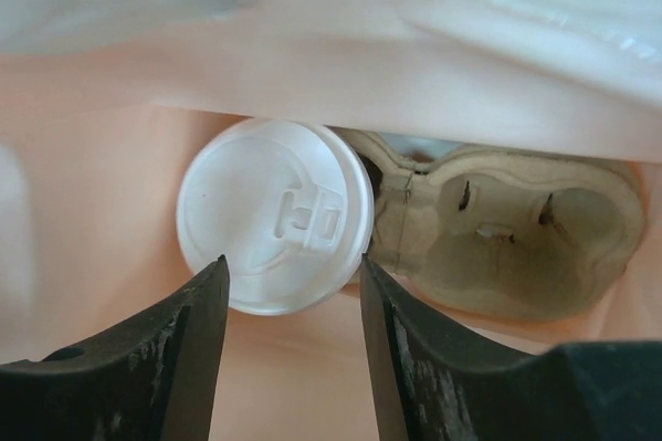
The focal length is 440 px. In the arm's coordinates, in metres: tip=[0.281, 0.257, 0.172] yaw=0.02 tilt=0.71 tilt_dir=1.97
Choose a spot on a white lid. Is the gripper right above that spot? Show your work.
White lid: at (277, 199)
Where the gripper would land: (316, 250)
Error right in the image ~ -0.019 m
Error up in the image ~ 0.018 m
Image right, in the arm's axes = (cos(yaw), sin(yaw)) = (cos(0.02), sin(0.02)) = (1.000, 0.020)
Image up, in the arm's axes = (-sin(yaw), cos(yaw)) = (-0.020, 1.000)
Move = error right * image right + error up * image up = -0.019 * (1.000, 0.020) + 0.018 * (-0.020, 1.000) = (-0.019, 0.018) m
New position = tip + move = (0.281, 0.257) + (-0.019, 0.018) = (0.262, 0.275) m
Distance to move = sqrt((-0.019)**2 + 0.018**2) = 0.026 m
Lined up (within 0.02 m)? 0.026 >= 0.02, so no
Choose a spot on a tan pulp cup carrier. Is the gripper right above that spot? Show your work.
Tan pulp cup carrier: at (501, 232)
Where the gripper would land: (316, 250)
Error right in the image ~ 0.081 m
Error up in the image ~ -0.018 m (as if seen from straight overhead; perspective puts the point's pixel above the landing spot)
Image right, in the arm's axes = (cos(yaw), sin(yaw)) = (cos(0.02), sin(0.02)) = (1.000, 0.020)
Image up, in the arm's axes = (-sin(yaw), cos(yaw)) = (-0.020, 1.000)
Move = error right * image right + error up * image up = 0.081 * (1.000, 0.020) + (-0.018) * (-0.020, 1.000) = (0.081, -0.016) m
New position = tip + move = (0.281, 0.257) + (0.081, -0.016) = (0.362, 0.241) m
Distance to move = sqrt(0.081**2 + (-0.016)**2) = 0.083 m
Lined up (within 0.02 m)? 0.083 >= 0.02, so no
